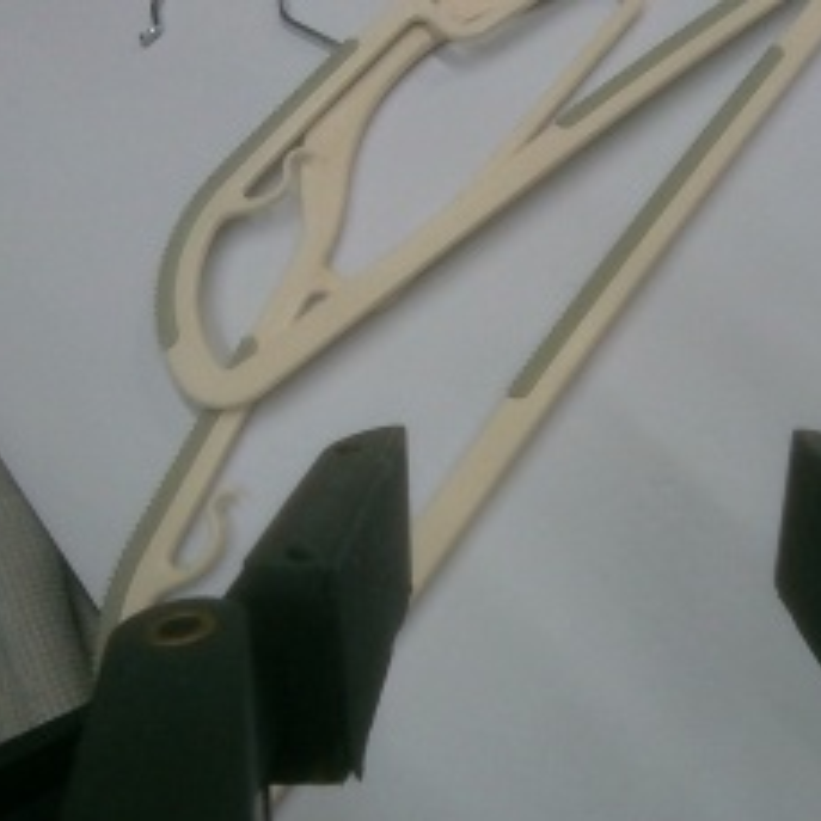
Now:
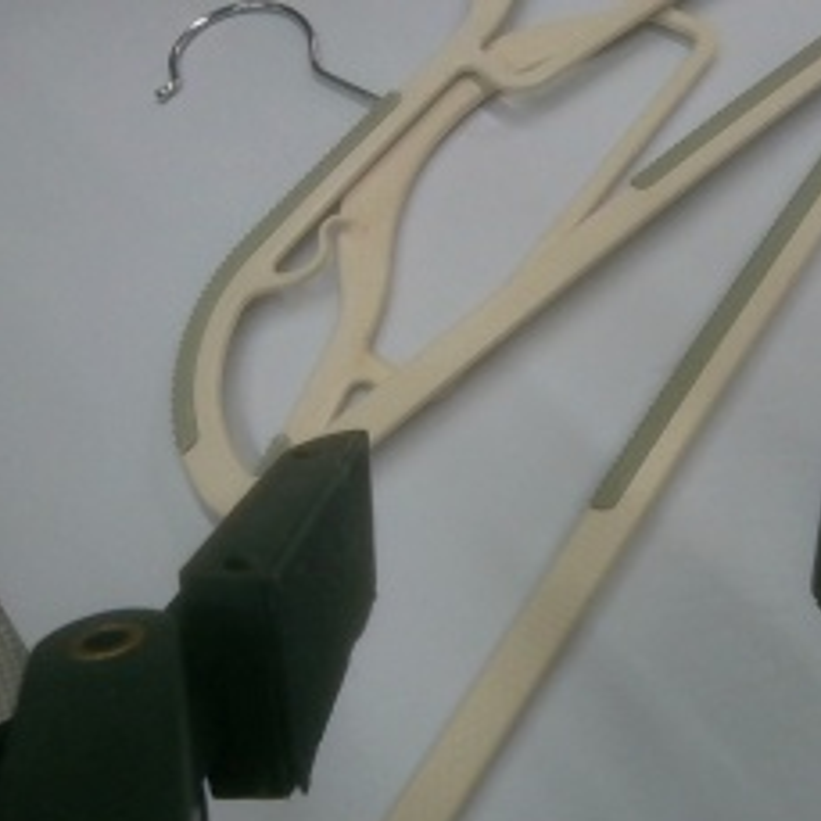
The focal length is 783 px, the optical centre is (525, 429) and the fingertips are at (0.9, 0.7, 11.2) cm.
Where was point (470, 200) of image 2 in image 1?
[418, 136]
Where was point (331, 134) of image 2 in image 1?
[296, 75]
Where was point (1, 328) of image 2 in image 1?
[5, 243]
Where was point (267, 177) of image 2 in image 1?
[239, 114]
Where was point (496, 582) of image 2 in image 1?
[427, 457]
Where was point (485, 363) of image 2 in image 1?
[425, 277]
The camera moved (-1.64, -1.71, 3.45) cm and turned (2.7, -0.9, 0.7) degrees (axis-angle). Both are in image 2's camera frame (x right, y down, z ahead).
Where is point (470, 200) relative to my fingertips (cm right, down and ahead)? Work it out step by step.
In image 1: (418, 136)
Lens distortion: small
With the camera's turn undone = (418, 136) rotated by (-2.7, 0.9, -0.7) degrees = (429, 179)
Parallax in x = 429 - 470 = -41 px
Pixels from centre = 429 - 525 = -96 px
Depth = (focal length · move right - pixels from centre · move ahead) / parallax = (783 · (-1.64) - (-96) · 3.45) / (-41) = (-1284.12 - (-331.2)) / (-41) = -952.92 / (-41) = 23.2 cm
Right of the camera = (x - centre x) · depth / focal length = (470 - 525) · 23.2 / 783 = -1.6 cm
Down from the camera = (y - centre y) · depth / focal length = (200 - 429) · 23.2 / 783 = -6.8 cm
From the fingertips = (right, down, depth) - fingertips = (-1.6, -6.8, 23.2) - (0.9, 0.7, 11.2) = (-2.5, -7.5, 12.0) cm
Between the fingers? no
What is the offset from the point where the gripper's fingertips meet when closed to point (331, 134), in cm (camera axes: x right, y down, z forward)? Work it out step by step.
In image 1: (296, 75)
Lens distortion: small, but the shift is too small to rely on once the turn is undone
Estimated depth ≈ 23.6 cm
Right of the camera = (x - centre x) · depth / focal length = (331 - 525) · 23.6 / 783 = -5.8 cm
Down from the camera = (y - centre y) · depth / focal length = (134 - 429) · 23.6 / 783 = -8.9 cm
From the fingertips = (right, down, depth) - fingertips = (-5.8, -8.9, 23.6) - (0.9, 0.7, 11.2) = (-6.7, -9.6, 12.4) cm
Between the fingers? no
